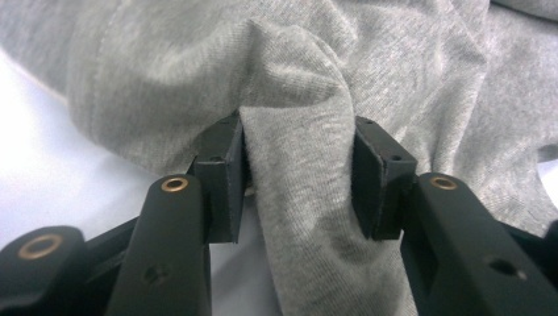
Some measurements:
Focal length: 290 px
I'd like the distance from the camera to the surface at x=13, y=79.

10.1 cm

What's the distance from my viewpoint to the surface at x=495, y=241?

5.8 cm

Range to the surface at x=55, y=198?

9.2 cm

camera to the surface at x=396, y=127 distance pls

11.5 cm

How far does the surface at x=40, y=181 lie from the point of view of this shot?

9.3 cm

